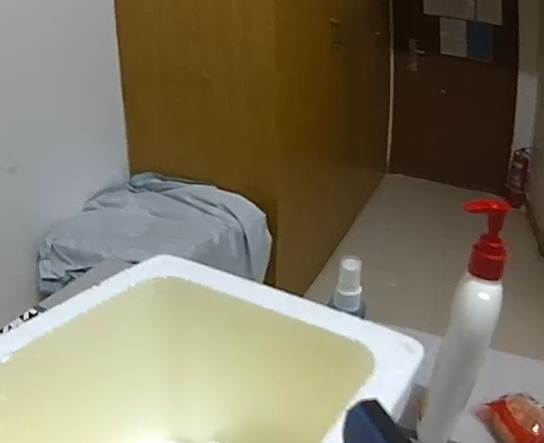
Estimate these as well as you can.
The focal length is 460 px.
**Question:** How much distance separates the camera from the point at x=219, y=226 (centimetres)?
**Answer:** Approx. 134.3 centimetres.

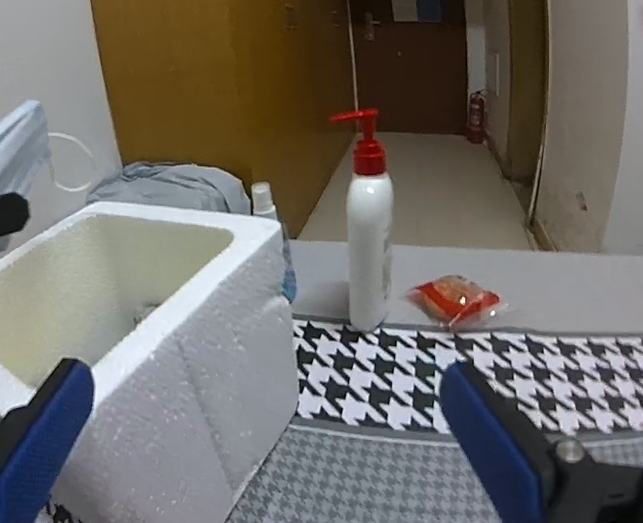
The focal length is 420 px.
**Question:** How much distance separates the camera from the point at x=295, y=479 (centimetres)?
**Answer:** Approx. 26.5 centimetres.

